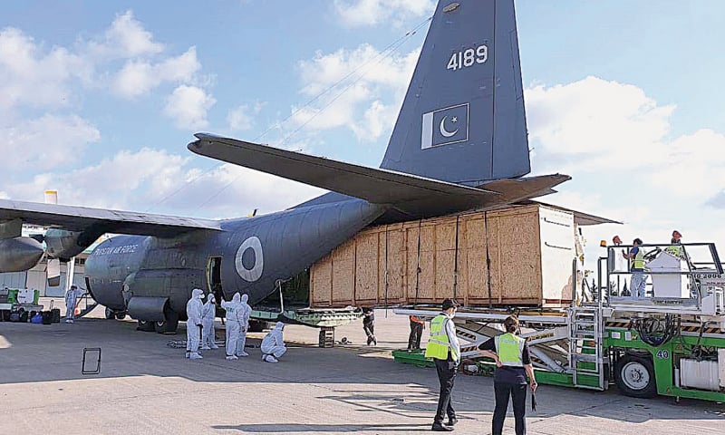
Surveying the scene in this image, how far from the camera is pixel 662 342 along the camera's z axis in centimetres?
896

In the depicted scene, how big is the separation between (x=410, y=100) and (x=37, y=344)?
38.8ft

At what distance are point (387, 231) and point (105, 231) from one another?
32.4 feet

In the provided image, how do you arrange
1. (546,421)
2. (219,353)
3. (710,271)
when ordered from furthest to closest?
(219,353), (710,271), (546,421)

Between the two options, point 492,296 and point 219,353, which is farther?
point 219,353

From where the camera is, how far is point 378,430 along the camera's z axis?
684 centimetres

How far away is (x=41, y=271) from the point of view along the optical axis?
162 feet

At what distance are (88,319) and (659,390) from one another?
25.6m

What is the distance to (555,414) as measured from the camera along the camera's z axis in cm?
803

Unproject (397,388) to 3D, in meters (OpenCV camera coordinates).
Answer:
(0.59, 2.89, 9.85)

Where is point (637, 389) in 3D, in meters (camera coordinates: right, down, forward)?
(4.40, 2.75, 9.30)

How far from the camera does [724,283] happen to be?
9.05m

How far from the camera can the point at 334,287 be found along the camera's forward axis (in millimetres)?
14031

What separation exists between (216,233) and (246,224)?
1377mm

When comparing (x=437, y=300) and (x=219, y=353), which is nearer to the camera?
(x=437, y=300)

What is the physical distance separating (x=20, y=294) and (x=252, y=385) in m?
22.3

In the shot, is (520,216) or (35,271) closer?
(520,216)

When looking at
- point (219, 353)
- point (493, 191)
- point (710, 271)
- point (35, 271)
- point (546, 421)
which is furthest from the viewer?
point (35, 271)

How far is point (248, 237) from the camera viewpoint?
16.5 m

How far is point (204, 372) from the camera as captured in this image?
1143 cm

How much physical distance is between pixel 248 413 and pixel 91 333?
1438 cm

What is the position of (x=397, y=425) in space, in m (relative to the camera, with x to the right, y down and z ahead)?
(0.43, 2.55, 7.14)

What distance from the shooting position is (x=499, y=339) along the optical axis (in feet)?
21.0
